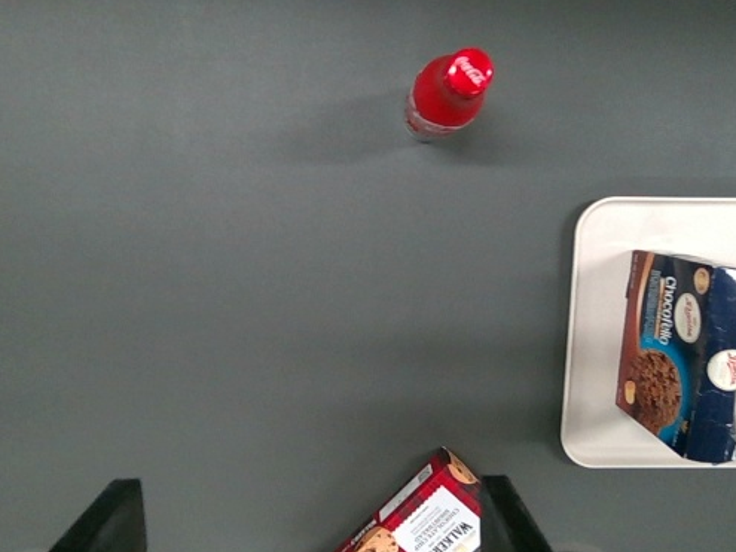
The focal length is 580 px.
### Find the distance between the surface at (283, 235) and the camera.
0.519 m.

### Find the distance between the surface at (638, 497) and the camera.
0.572 m.

### Find the distance between the surface at (674, 368) and the camera.
0.444 m.

### Find the distance between the surface at (507, 134) and the camera.
0.517 m.

### Find the distance between the surface at (238, 11) and the camera.
0.491 m.

### Find the distance between the surface at (321, 200) and the camera.
0.516 m.

### Camera-to-surface at (536, 319) range?
0.541 m.

